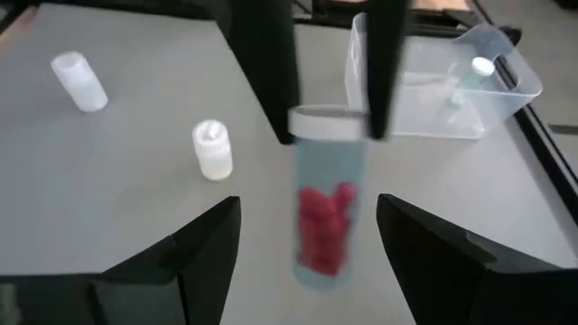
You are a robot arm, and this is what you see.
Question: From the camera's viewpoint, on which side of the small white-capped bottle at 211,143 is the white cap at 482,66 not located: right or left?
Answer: left

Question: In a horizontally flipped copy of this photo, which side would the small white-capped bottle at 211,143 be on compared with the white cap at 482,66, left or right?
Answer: right

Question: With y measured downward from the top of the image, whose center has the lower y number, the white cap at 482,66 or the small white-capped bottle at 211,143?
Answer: the white cap

